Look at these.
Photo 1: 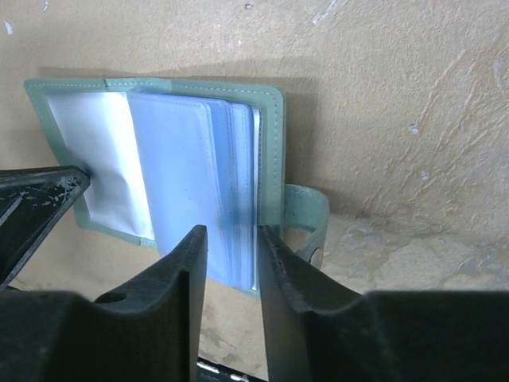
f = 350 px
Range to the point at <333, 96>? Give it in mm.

139 mm.

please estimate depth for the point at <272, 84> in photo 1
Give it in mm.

146 mm.

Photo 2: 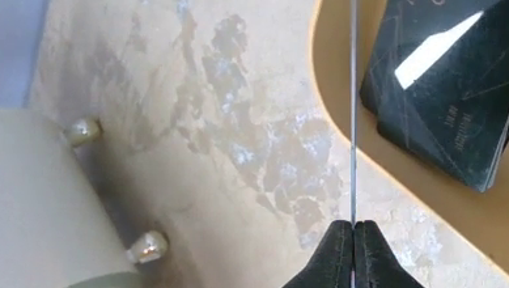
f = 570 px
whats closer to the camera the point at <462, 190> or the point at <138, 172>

The point at <462, 190>.

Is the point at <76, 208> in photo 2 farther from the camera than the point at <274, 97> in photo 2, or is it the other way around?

The point at <76, 208> in photo 2.

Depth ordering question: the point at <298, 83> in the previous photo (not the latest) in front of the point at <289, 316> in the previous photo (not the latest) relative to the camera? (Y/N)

N.

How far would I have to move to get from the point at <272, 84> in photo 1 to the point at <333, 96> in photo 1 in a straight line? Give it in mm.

26 mm.

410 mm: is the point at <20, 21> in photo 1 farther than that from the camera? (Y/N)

N.

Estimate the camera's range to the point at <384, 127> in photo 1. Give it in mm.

136 mm.

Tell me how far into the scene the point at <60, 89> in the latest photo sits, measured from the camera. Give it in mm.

604 mm.

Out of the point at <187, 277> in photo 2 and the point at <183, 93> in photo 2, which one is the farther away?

The point at <187, 277> in photo 2.

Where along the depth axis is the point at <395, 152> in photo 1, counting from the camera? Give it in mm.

139 mm.

